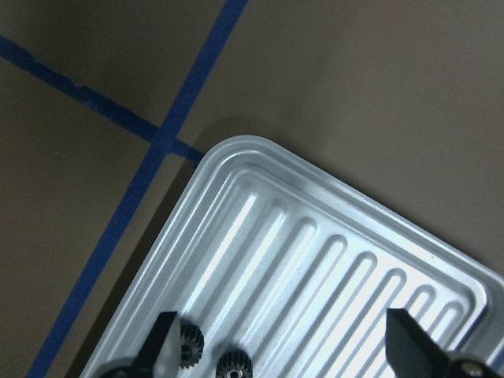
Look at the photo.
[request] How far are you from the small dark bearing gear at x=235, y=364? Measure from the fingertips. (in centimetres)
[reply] 6.8 centimetres
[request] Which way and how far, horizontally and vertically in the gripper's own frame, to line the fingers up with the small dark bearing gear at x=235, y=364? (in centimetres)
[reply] left: 2.3 centimetres, down: 4.8 centimetres
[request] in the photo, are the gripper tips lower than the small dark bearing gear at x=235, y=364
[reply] no
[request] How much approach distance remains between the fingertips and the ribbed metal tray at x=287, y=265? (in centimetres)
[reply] 5.3 centimetres
